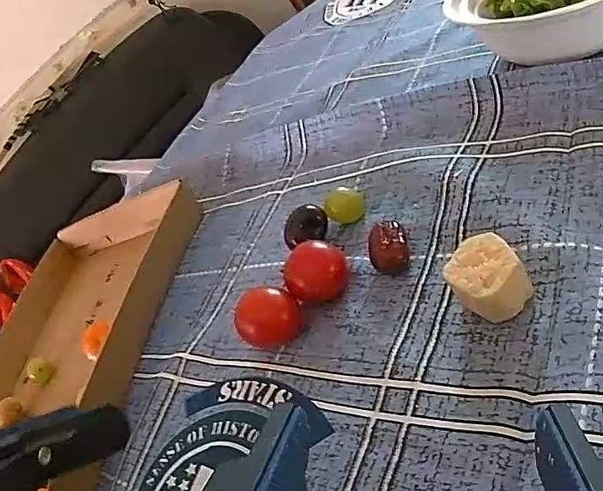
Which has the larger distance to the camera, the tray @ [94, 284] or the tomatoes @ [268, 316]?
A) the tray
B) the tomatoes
A
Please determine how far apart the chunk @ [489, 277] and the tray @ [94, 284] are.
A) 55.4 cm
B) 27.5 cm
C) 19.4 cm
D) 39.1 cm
D
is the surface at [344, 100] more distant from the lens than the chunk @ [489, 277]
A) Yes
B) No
A
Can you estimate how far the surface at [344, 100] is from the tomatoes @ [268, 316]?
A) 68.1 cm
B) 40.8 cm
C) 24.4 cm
C
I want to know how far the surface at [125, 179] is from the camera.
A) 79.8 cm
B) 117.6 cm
B
